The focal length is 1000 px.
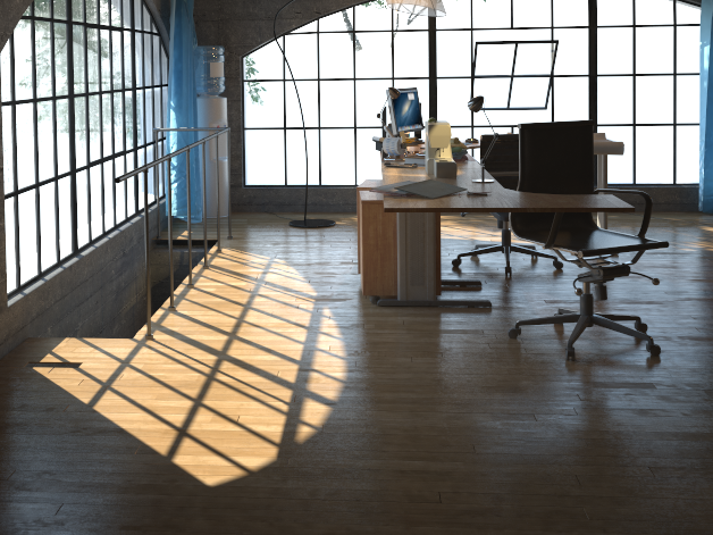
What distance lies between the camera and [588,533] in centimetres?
299

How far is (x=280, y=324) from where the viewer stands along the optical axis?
515 centimetres

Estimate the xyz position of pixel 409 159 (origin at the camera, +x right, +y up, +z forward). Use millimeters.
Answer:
(295, 601, 5616)

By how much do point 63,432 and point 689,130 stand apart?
616 inches

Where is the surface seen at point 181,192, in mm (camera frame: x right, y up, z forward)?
(-1371, 577, 7781)

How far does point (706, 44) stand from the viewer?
839 cm

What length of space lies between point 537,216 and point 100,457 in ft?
8.05

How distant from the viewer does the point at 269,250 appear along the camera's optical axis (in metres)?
7.09

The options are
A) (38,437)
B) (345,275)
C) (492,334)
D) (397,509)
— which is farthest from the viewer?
(345,275)

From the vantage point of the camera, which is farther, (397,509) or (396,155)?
(396,155)

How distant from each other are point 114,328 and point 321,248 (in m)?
1.57

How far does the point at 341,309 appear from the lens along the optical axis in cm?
545

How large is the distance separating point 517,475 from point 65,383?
6.28ft

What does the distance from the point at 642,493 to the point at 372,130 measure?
19.4 meters

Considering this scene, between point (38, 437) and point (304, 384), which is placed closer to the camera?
point (38, 437)

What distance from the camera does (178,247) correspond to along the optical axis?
766 cm

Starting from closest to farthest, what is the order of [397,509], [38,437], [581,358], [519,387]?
[397,509]
[38,437]
[519,387]
[581,358]

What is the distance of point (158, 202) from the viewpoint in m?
7.49

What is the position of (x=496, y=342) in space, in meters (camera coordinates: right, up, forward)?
(0.65, -0.34, 4.85)

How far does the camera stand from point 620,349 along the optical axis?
475 centimetres

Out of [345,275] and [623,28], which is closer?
[345,275]

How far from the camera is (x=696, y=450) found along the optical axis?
3.60 m

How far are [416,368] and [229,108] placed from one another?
4803mm
